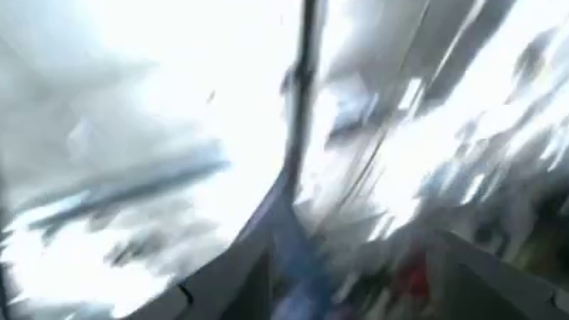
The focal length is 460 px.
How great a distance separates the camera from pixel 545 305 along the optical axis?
0.217 ft

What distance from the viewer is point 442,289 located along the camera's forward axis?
96 mm

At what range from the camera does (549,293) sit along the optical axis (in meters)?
0.068

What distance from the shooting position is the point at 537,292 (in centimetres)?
7.1

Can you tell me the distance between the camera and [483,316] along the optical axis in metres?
0.076

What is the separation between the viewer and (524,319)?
0.063m

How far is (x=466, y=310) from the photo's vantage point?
0.083 metres
